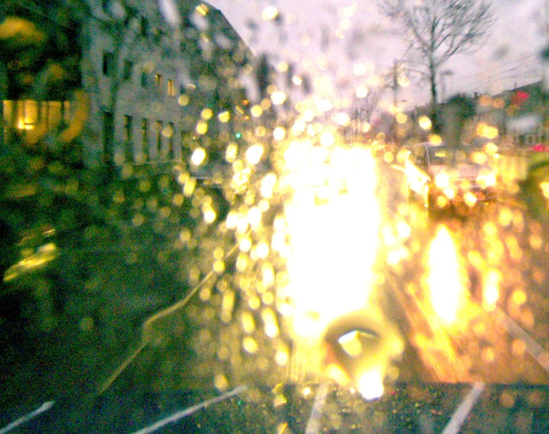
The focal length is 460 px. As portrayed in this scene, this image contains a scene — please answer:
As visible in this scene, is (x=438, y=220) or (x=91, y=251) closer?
(x=91, y=251)

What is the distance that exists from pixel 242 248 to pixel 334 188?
310 inches

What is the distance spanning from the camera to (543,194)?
10.4 m

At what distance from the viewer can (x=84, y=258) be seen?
7.42 meters

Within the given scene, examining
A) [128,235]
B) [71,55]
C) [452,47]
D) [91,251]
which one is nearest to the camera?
[91,251]

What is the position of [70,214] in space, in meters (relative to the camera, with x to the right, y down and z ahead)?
(-4.29, -0.12, 10.55)

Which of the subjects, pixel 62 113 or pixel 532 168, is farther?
pixel 62 113

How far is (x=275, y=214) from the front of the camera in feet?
39.2

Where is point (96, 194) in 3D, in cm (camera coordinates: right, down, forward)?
(-459, -65, 1283)

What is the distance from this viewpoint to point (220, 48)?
24.9 metres

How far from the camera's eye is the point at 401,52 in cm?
2500

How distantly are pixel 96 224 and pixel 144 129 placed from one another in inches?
919

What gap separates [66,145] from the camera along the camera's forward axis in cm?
2724

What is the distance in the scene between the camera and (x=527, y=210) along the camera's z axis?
9.95 meters

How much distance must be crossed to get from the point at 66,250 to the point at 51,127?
72.2 ft

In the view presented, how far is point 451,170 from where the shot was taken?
11.1 metres

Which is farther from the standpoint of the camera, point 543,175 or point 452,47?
point 452,47

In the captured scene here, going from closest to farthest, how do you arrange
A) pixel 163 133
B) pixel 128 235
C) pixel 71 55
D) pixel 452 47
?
pixel 128 235 < pixel 452 47 < pixel 71 55 < pixel 163 133

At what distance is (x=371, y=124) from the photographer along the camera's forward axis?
61566 mm

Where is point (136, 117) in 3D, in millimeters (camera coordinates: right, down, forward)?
(-8695, -6519, 30373)

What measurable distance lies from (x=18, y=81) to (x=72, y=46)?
142 inches

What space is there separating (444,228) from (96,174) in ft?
53.0

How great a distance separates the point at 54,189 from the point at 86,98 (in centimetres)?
1201
